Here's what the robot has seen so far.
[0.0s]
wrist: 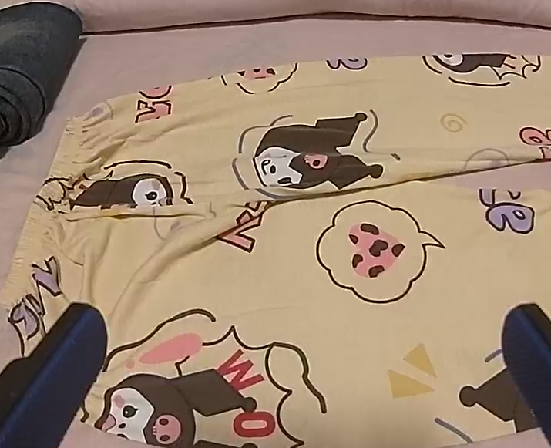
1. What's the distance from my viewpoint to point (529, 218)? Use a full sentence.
The z-distance from the camera to point (529, 218) is 364 millimetres.
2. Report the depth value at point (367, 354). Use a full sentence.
Point (367, 354) sits 312 millimetres from the camera.
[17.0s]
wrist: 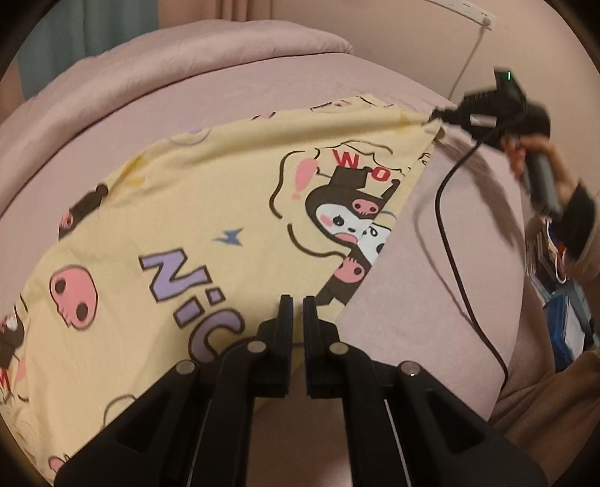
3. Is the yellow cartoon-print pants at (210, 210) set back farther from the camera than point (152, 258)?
Yes
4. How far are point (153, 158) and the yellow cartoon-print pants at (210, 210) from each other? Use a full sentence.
The vector from point (153, 158) to the yellow cartoon-print pants at (210, 210) has a length of 87 millimetres.
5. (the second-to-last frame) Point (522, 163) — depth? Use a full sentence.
Seen from the camera, point (522, 163) lies at a depth of 405 millimetres.
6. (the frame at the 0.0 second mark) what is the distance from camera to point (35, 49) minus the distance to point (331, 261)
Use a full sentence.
From the viewpoint, point (35, 49) is farther than point (331, 261) by approximately 127 millimetres.
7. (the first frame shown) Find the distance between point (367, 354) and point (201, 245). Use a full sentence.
Measured in 3D, the distance from point (367, 354) to point (201, 245) is 154 millimetres.
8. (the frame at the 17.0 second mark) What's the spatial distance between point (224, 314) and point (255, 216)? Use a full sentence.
The estimated distance from point (255, 216) to point (224, 314) is 70 millimetres.
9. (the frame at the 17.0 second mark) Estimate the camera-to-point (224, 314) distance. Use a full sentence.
The estimated depth of point (224, 314) from the camera is 124 millimetres.
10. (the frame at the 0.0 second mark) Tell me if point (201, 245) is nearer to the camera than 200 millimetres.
No
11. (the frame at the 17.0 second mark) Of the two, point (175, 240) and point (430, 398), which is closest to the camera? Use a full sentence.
Of point (175, 240) and point (430, 398), the camera is closer to point (430, 398).
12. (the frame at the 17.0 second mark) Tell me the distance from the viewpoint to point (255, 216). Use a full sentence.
Point (255, 216) is at a depth of 158 millimetres.
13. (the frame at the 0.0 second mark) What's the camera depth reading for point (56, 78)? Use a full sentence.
Point (56, 78) is at a depth of 525 millimetres.
